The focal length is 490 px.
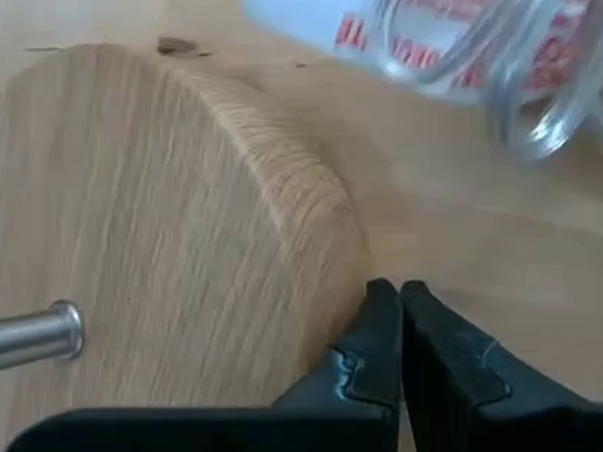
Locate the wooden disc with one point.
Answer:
(148, 235)

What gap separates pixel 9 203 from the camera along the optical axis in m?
0.14

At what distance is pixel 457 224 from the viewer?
0.332 feet

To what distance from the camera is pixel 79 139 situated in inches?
4.83

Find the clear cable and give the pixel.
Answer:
[600, 58]

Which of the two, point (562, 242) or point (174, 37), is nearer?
point (562, 242)

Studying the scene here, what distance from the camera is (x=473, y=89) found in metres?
0.10

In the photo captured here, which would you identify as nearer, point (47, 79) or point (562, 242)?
point (562, 242)

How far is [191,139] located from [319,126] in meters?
0.03

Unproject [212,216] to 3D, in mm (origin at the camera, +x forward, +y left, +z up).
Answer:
(101, 17, 2)

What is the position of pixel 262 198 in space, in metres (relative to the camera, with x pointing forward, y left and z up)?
(0.095, 0.007, 0.005)

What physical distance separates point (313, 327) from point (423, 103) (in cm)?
5.3

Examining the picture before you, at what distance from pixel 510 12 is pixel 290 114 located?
0.186 ft

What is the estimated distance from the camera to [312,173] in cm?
11.0

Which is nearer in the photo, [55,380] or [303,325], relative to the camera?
[303,325]

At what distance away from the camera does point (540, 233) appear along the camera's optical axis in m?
0.09

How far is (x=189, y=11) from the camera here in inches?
5.78

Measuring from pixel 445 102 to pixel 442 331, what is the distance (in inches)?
2.00

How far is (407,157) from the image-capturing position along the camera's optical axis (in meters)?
0.11
